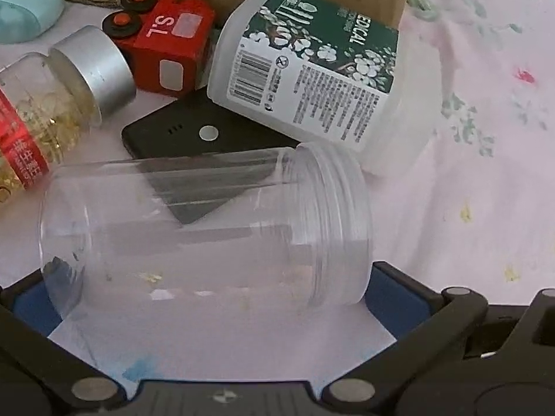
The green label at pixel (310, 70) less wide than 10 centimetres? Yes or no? yes
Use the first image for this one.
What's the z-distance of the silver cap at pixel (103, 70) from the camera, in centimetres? 16.3 centimetres
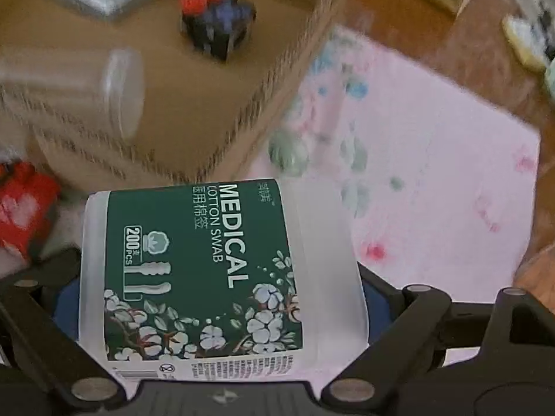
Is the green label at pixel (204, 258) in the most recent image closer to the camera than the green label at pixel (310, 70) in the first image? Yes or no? yes
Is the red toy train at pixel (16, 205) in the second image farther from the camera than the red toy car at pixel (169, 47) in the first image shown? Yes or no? yes
